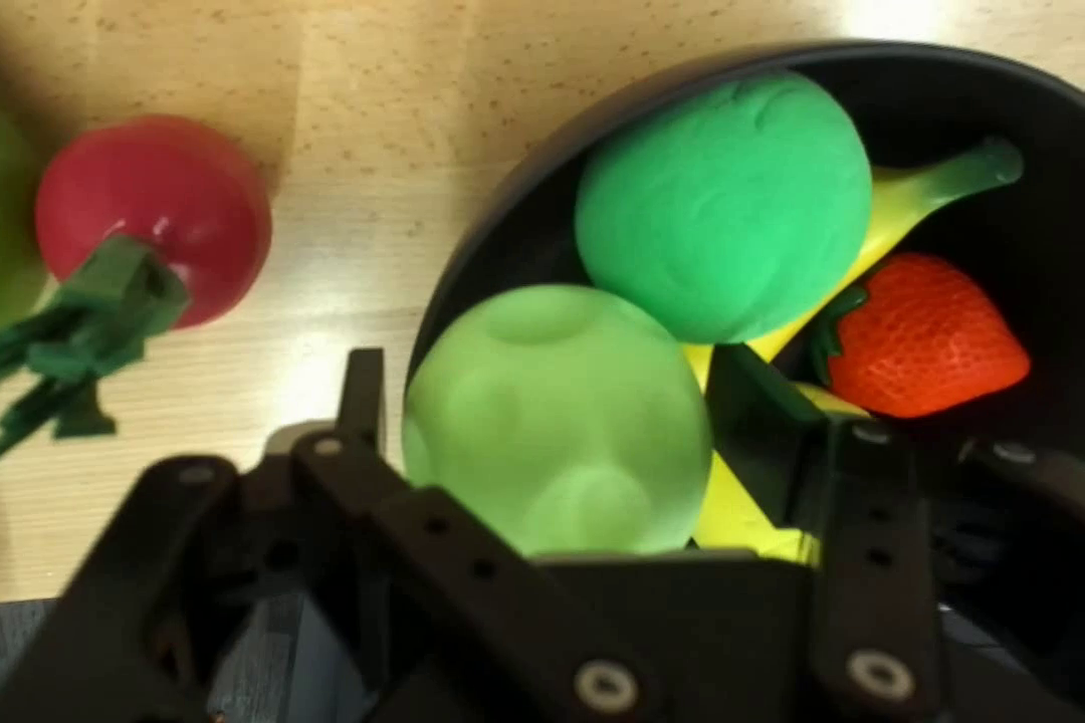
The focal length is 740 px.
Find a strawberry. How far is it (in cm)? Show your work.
Pixel: (928, 337)
Edges: (858, 281), (959, 405)
Size in pixels = √((959 − 858)² + (405 − 281)²) = 160 px
Actual size ≈ 4.2 cm
Distance from the camera = focal length × actual size / size in pixels = 740 × 4.2 / 160 = 19.4 cm
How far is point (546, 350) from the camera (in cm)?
14.2
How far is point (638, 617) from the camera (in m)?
0.084
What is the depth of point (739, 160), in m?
0.141
